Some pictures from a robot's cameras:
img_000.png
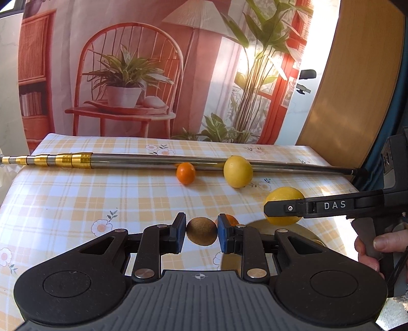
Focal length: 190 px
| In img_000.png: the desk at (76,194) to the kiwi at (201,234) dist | 24.4 cm |
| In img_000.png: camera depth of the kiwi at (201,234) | 13.1 cm |
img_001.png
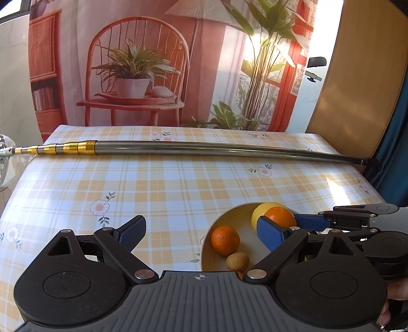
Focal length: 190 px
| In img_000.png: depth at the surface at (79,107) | 61.9 cm |
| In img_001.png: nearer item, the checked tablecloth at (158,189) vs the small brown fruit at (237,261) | the small brown fruit |
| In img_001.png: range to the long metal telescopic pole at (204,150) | 38.5 cm |
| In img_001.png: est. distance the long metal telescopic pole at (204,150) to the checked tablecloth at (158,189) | 13.0 cm |
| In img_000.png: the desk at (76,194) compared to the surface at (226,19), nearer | the desk at (76,194) |
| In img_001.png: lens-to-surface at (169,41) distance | 56.7 cm |
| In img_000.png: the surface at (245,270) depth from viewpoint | 6.2 cm |
